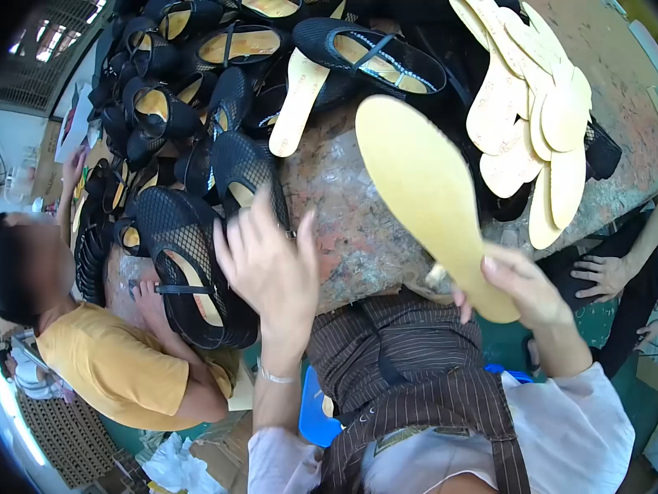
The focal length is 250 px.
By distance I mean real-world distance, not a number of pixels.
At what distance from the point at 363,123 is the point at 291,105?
0.230 metres

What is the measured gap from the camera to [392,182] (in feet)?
0.624

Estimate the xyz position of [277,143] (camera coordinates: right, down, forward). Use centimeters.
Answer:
(-8.1, -16.0, 36.6)

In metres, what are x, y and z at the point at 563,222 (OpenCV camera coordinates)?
(0.269, -0.031, 0.197)

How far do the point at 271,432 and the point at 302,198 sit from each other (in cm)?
36.9

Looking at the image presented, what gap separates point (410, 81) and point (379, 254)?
0.897ft

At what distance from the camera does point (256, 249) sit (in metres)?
0.218

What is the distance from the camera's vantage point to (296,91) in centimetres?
34.2

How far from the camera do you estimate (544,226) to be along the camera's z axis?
0.680 feet

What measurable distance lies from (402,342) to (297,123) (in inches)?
15.56

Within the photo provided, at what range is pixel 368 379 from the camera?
38.2 cm

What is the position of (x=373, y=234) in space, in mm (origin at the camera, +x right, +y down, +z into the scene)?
(70, -21, 400)

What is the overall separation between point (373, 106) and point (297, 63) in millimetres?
274

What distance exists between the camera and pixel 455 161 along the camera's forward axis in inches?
6.06

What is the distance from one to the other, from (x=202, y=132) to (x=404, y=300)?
0.491 meters

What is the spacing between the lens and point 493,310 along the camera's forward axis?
0.698 feet

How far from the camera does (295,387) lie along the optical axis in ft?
0.907

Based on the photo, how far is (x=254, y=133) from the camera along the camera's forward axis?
15.06 inches
